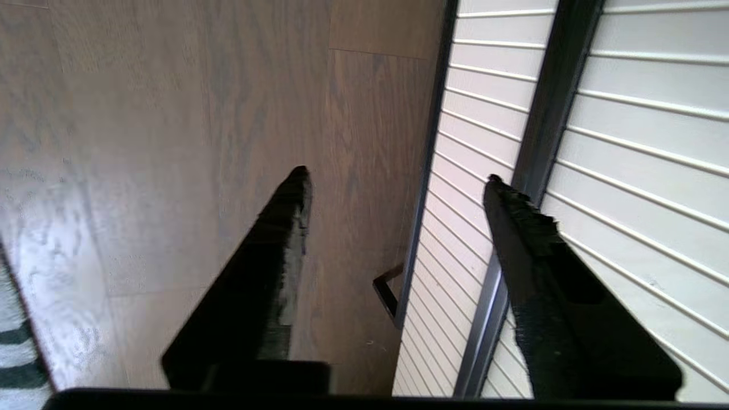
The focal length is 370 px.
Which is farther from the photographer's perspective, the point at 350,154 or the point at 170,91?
the point at 350,154

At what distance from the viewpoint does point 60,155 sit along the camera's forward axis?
1.243 feet

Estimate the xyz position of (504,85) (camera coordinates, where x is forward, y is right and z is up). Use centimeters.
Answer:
(27.7, 10.5, 9.1)

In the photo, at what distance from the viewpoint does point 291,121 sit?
0.441 meters

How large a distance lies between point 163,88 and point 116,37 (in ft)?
0.192

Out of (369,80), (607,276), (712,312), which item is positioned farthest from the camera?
(369,80)

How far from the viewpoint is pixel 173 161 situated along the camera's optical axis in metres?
0.418

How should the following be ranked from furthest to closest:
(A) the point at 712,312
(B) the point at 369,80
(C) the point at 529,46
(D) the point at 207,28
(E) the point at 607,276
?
(B) the point at 369,80 > (D) the point at 207,28 > (C) the point at 529,46 > (E) the point at 607,276 > (A) the point at 712,312

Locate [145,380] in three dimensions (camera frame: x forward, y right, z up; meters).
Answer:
(0.524, -0.316, -0.252)

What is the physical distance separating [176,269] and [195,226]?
0.067 m

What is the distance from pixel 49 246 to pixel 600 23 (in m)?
0.548

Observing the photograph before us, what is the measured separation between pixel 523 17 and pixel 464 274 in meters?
0.213

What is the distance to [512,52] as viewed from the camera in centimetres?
26.8

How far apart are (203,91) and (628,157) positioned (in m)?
0.389

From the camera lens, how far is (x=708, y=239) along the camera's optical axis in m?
0.159

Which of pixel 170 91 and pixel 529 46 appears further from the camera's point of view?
pixel 170 91

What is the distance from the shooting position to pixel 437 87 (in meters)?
0.373

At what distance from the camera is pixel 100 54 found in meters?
0.356

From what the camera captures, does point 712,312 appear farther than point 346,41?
No

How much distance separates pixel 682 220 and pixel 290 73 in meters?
0.376

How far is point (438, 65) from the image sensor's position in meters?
0.372

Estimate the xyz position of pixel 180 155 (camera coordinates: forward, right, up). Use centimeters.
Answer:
(41.7, -21.1, 5.7)

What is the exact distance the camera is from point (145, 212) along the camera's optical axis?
1.415ft
